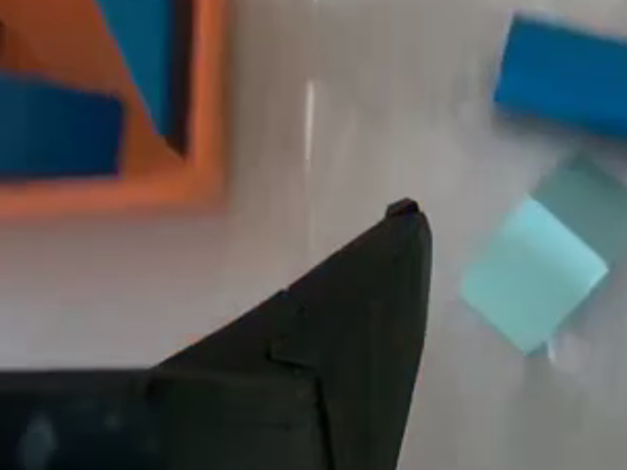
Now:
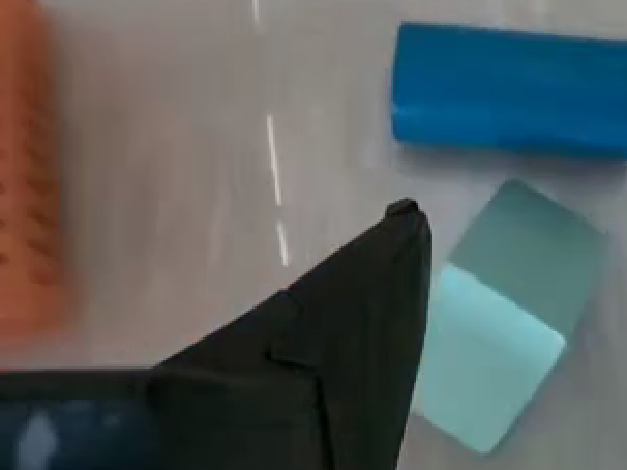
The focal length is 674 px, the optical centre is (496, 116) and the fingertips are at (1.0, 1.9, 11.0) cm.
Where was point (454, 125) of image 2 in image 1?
[544, 100]
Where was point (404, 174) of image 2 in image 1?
[495, 134]
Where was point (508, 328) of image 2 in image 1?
[565, 252]
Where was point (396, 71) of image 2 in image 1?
[506, 55]
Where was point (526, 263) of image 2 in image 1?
[587, 210]
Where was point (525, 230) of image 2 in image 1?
[583, 190]
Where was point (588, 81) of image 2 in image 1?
out of view
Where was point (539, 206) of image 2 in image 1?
[595, 174]
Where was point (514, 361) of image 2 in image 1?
[564, 279]
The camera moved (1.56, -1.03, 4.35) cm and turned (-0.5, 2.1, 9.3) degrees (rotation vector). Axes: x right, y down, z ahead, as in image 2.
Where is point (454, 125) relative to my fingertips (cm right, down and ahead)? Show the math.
In image 1: (544, 100)
Lens distortion: small
Without the rotation = (544, 100) rotated by (0.5, -2.1, -9.3) degrees = (516, 89)
Shift in x = 516 - 454 = 62 px
Pixels from centre = 516 - 496 = 20 px
Depth = (focal length · move right - pixels from centre · move ahead) / shift = (674 · 1.56 - 20 · 4.35) / 62 = (1051.44 - 87) / 62 = 964.44 / 62 = 15.6 cm
Right of the camera = (x - centre x) · depth / focal length = (454 - 496) · 15.6 / 674 = -1.0 cm
Down from the camera = (y - centre y) · depth / focal length = (125 - 116) · 15.6 / 674 = 0.2 cm
Offset = (right, down, depth) - fingertips = (-1.0, 0.2, 15.6) - (1.0, 1.9, 11.0) = (-2.0, -1.7, 4.6) cm
Would the fingertips close on that exact spot? no
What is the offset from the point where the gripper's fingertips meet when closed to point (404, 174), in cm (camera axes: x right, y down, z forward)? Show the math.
In image 1: (495, 134)
Lens distortion: small
Without the rotation = (495, 134) rotated by (0.5, -2.1, -9.3) degrees = (473, 130)
Shift in x = 473 - 404 = 69 px
Pixels from centre = 473 - 496 = -23 px
Depth = (focal length · move right - pixels from centre · move ahead) / shift = (674 · 1.56 - (-23) · 4.35) / 69 = (1051.44 - (-100.05)) / 69 = 1151.49 / 69 = 16.7 cm
Right of the camera = (x - centre x) · depth / focal length = (404 - 496) · 16.7 / 674 = -2.3 cm
Down from the camera = (y - centre y) · depth / focal length = (174 - 116) · 16.7 / 674 = 1.4 cm
Offset = (right, down, depth) - fingertips = (-2.3, 1.4, 16.7) - (1.0, 1.9, 11.0) = (-3.3, -0.5, 5.7) cm
Would the fingertips close on that exact spot? no
